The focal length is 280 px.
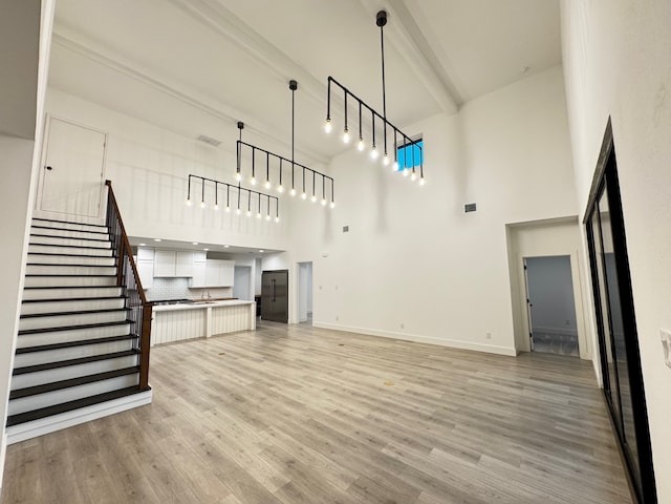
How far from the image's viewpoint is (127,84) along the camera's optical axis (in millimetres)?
5348

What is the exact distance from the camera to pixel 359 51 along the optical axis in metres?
4.53

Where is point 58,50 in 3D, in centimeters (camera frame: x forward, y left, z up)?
(450, 447, 324)

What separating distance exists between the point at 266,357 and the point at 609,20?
18.7 ft

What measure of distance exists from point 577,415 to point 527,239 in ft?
11.3

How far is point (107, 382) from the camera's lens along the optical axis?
3.32 meters

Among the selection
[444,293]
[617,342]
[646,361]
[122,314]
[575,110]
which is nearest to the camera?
[646,361]

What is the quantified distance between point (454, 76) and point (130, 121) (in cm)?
706

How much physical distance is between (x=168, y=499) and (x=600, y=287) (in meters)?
4.21

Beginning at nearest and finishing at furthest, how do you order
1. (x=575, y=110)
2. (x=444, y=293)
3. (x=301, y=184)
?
(x=575, y=110)
(x=444, y=293)
(x=301, y=184)

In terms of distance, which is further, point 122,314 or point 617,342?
point 122,314

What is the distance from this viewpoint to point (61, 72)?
5.09 meters

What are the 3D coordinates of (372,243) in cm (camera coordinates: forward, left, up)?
(732, -98, 23)

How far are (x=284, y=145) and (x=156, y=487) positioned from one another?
7177mm

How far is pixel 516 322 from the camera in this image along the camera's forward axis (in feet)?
17.0

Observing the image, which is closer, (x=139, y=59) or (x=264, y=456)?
(x=264, y=456)

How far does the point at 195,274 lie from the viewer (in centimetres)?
900

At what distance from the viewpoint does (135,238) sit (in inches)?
264

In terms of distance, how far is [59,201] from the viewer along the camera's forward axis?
569cm

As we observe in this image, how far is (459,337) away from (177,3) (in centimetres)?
702

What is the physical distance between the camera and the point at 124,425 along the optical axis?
2.86 meters

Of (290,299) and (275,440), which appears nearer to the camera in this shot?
(275,440)

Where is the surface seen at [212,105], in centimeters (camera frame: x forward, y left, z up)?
(566, 250, 297)
